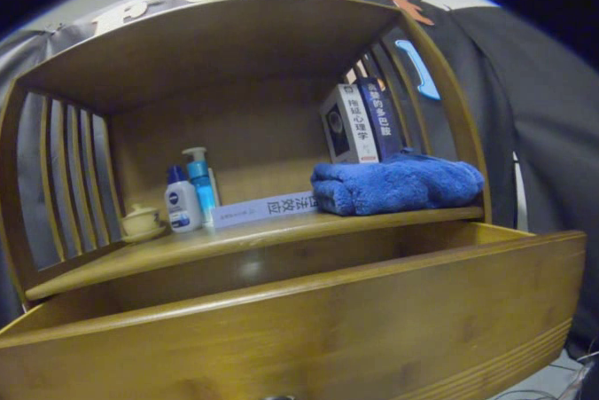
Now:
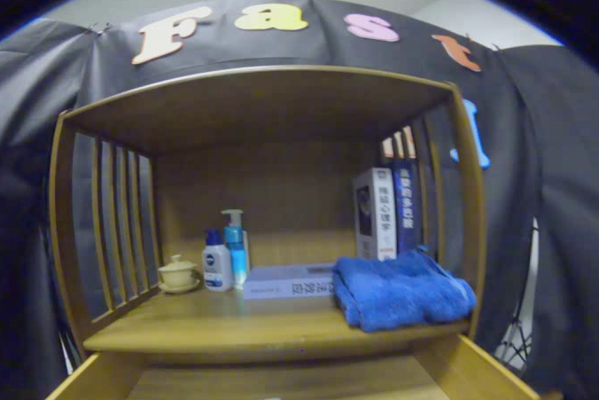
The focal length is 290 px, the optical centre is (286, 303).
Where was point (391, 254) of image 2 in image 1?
[373, 161]
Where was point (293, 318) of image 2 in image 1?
[273, 225]
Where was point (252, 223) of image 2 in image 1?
[218, 161]
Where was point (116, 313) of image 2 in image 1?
[70, 263]
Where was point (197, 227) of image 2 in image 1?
[158, 175]
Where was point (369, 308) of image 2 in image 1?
[361, 184]
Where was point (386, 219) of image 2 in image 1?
[362, 128]
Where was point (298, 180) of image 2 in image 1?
[261, 115]
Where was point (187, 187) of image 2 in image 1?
[145, 138]
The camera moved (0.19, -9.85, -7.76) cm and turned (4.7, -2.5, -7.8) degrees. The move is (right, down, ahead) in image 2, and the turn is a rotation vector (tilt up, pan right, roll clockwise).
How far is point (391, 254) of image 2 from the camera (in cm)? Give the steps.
In image 1: (373, 161)
Lens distortion: too large to triangulate
Depth: about 48.7 cm
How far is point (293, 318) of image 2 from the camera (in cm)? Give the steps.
In image 1: (273, 225)
Lens distortion: too large to triangulate
Depth: about 39.8 cm
